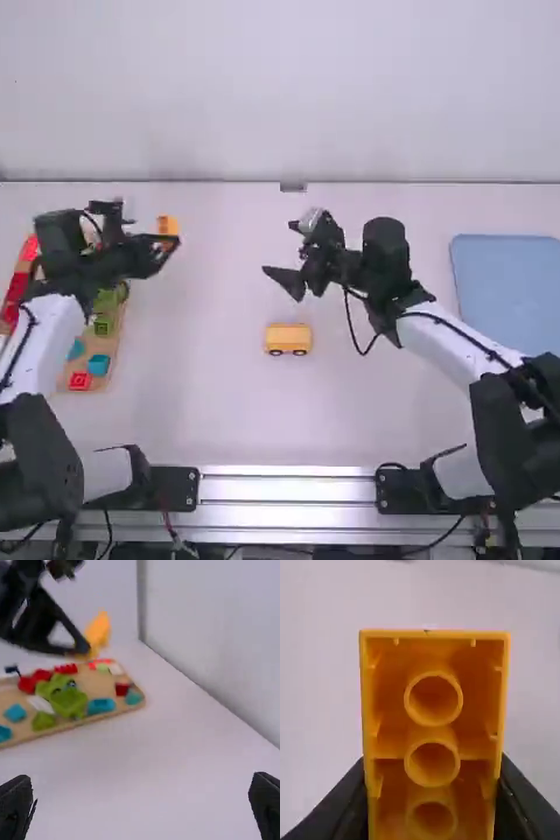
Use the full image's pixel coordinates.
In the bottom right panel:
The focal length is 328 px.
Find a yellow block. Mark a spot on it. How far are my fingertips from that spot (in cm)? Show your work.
Where the fingertips would meet: pixel (432, 771), depth: about 9.5 cm
Yellow block: pixel (432, 776), depth: about 7.3 cm
Forward = object depth - fingertip depth = 7.3 - 9.5 = -2.2 cm
Right of the fingertips: about 0.0 cm
Down from the fingertips: about -0.7 cm
Total distance = sqrt(forward^2 + right^2 + down^2) = sqrt((-2.2)^2 + 0.0^2 + (-0.7)^2) = 2.3 cm
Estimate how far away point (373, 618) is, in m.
0.40
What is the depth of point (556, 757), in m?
0.48
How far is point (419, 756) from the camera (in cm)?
7.7
